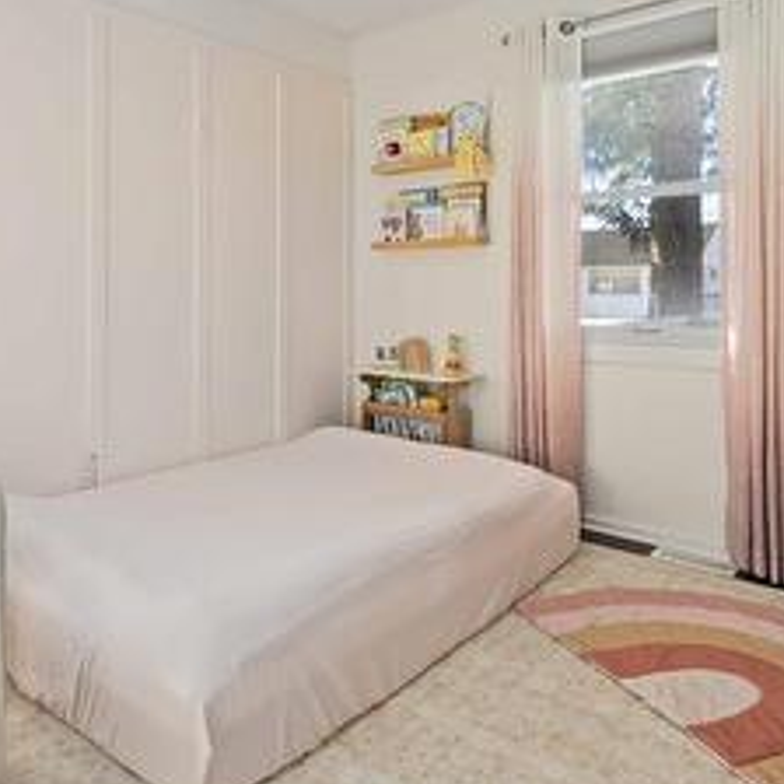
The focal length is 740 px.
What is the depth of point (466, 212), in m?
3.539
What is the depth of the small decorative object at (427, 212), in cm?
370.5
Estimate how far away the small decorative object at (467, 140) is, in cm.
352.3
